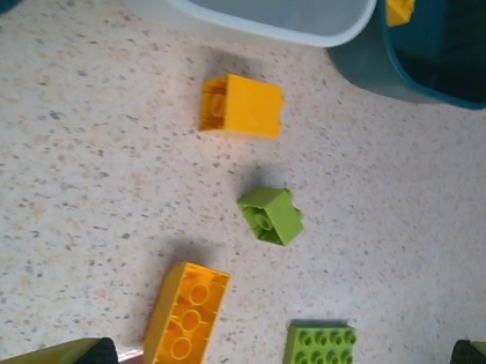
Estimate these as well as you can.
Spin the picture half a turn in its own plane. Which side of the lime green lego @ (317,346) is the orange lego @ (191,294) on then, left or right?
right
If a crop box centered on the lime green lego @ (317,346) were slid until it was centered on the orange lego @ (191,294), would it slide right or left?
left
